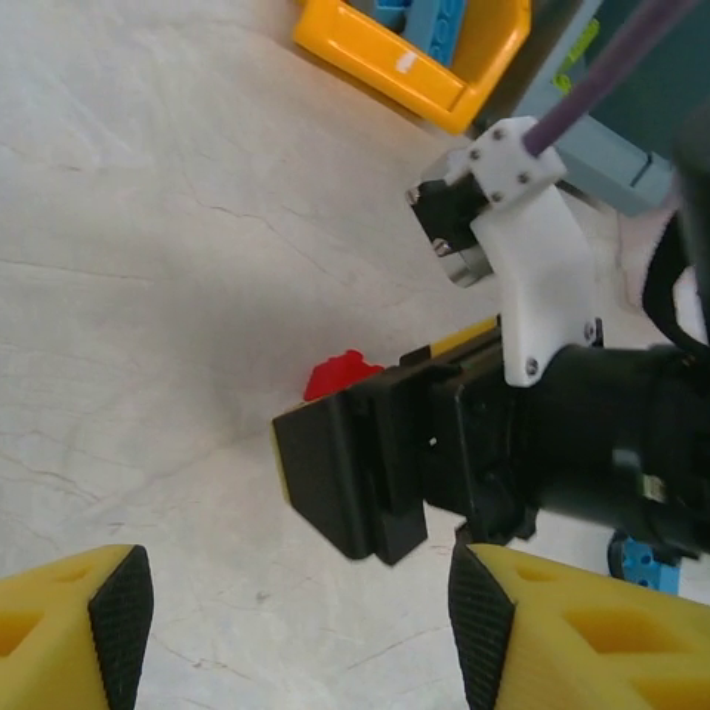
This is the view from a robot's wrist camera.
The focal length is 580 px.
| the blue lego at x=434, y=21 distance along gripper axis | 33.1 cm |
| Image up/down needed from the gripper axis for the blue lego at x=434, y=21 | up |
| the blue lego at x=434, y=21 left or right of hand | right |
